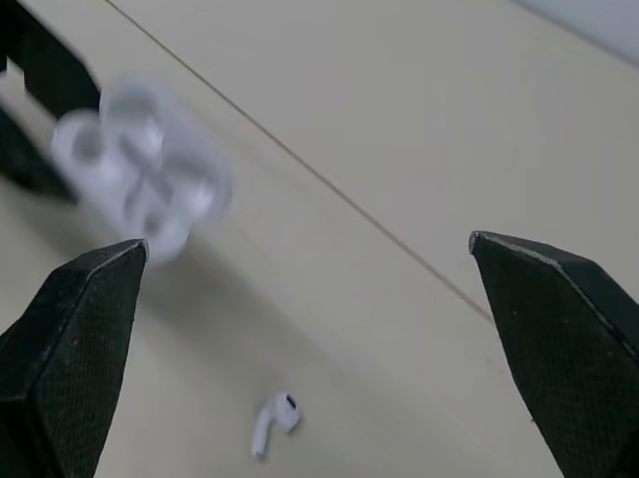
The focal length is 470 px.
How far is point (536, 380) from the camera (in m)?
0.078
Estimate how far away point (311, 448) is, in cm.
20.8
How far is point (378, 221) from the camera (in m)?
0.301
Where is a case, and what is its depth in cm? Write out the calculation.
Location: (145, 174)
Endpoints: (97, 113), (196, 223)
Span in the image = sqrt((196 - 97)**2 + (223 - 113)**2) = 148 px
Actual span ~ 4.8 cm
Distance = focal length * actual span / span in the image = 470 * 4.8 / 148 = 15.2 cm
